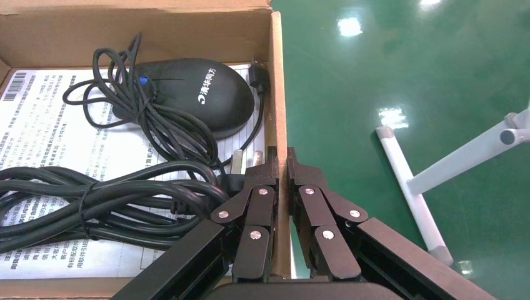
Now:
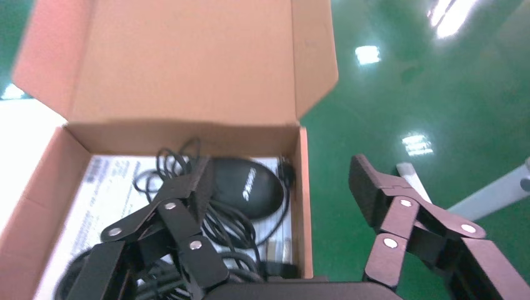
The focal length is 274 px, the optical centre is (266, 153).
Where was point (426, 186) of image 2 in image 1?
[404, 149]
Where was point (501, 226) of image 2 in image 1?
[471, 188]
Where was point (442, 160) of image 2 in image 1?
[420, 124]
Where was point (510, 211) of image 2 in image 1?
[480, 174]
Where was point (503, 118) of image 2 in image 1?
[479, 85]
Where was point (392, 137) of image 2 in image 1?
[374, 101]
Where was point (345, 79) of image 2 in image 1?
[329, 41]
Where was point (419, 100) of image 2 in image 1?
[401, 65]
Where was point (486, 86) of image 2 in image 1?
[466, 53]
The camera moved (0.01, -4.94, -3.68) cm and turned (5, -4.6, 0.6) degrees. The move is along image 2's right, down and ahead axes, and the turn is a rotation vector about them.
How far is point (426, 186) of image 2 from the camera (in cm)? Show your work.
In image 1: (404, 149)
Lens distortion: small
With the camera's turn undone = (404, 149) rotated by (-5, 4.6, -0.6) degrees = (433, 172)
Shift in y = 172 - 186 = -14 px
Pixels from centre = 172 - 153 = 19 px
Depth = (focal length * move down - pixels from centre * move ahead) / shift = (274 * (-4.94) - 19 * (-3.68)) / (-14) = (-1353.56 - (-69.92)) / (-14) = -1283.64 / (-14) = 91.7 cm
